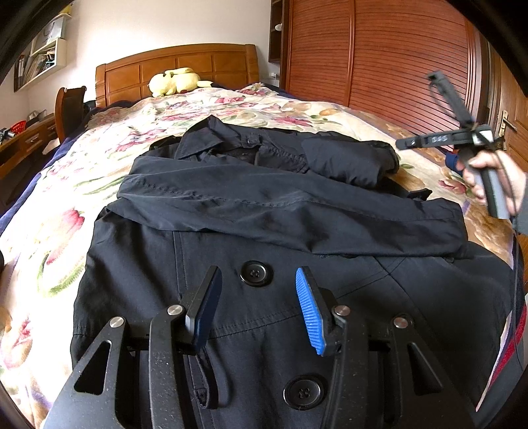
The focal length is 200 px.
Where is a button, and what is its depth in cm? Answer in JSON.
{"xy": [254, 273], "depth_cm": 15.8}
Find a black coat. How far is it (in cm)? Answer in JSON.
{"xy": [264, 231], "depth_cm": 19.1}
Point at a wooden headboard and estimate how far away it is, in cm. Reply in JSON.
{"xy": [178, 66], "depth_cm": 117.3}
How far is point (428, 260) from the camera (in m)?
0.15
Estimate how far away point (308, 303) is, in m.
0.09
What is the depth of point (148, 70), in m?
1.08
